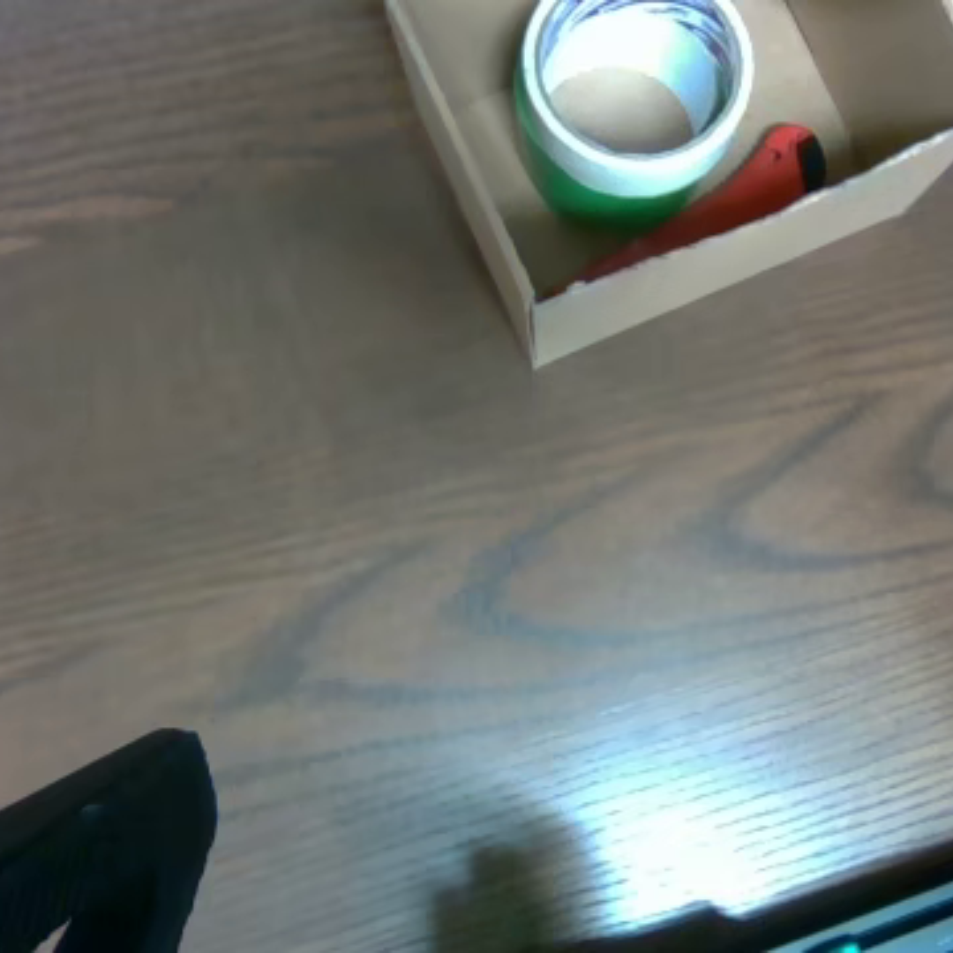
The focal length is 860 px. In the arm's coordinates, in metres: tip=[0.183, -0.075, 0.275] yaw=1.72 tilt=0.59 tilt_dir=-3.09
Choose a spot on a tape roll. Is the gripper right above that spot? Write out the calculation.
Tape roll: at (676, 41)
Going straight down, the gripper lands at: (554, 640)
Offset right in the image ≈ 0.046 m
Offset up in the image ≈ 0.255 m
Image right, in the arm's axes = (cos(yaw), sin(yaw)) = (cos(1.72), sin(1.72)) = (-0.149, 0.989)
Image up, in the arm's axes = (-sin(yaw), cos(yaw)) = (-0.989, -0.149)
Move = offset right · image right + offset up · image up = 0.046 · (-0.149, 0.989) + 0.255 · (-0.989, -0.149) = (-0.259, 0.007) m
Goal = tip + move = (0.183, -0.075) + (-0.259, 0.007) = (-0.076, -0.068) m
Distance to move = √((-0.259)² + 0.007²) = 0.259 m
Lined up (within 0.02 m)? 0.259 ≥ 0.02, so no
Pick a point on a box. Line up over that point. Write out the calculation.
Box: at (869, 67)
Going straight down, the gripper lands at: (554, 640)
Offset right in the image ≈ 0.133 m
Offset up in the image ≈ 0.253 m
Image right, in the arm's axes = (cos(yaw), sin(yaw)) = (cos(1.72), sin(1.72)) = (-0.149, 0.989)
Image up, in the arm's axes = (-sin(yaw), cos(yaw)) = (-0.989, -0.149)
Move = offset right · image right + offset up · image up = 0.133 · (-0.149, 0.989) + 0.253 · (-0.989, -0.149) = (-0.270, 0.094) m
Goal = tip + move = (0.183, -0.075) + (-0.270, 0.094) = (-0.087, 0.019) m
Distance to move = √((-0.270)² + 0.094²) = 0.286 m
Lined up already (within 0.02 m)? 0.286 ≥ 0.02, so no
